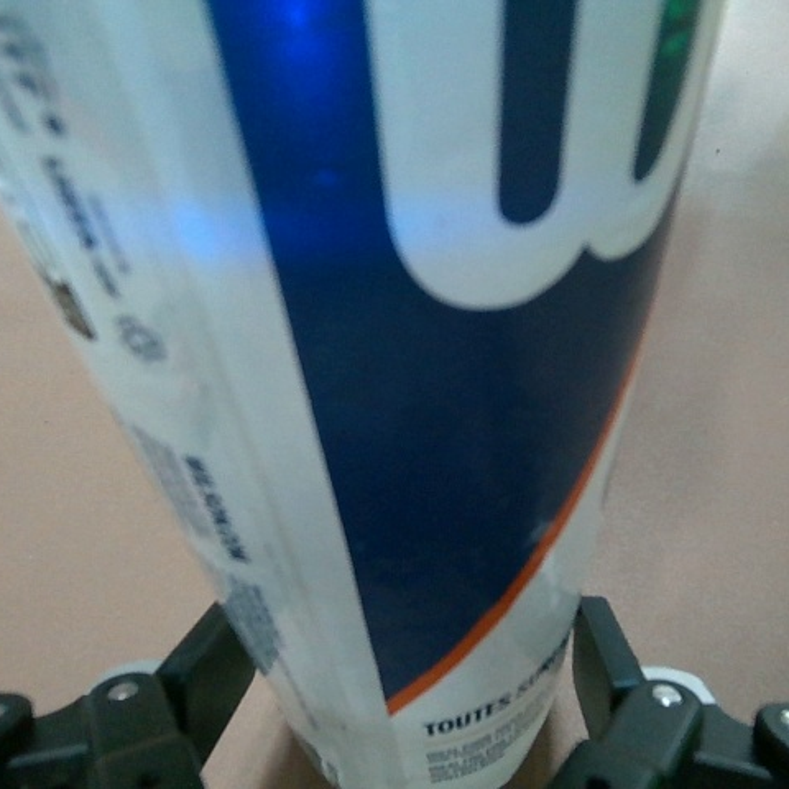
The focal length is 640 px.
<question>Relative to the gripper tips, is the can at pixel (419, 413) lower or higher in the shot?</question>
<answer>higher</answer>
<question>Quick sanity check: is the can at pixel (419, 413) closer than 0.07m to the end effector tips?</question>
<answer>no</answer>
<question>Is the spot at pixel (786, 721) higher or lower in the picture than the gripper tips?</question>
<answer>lower</answer>
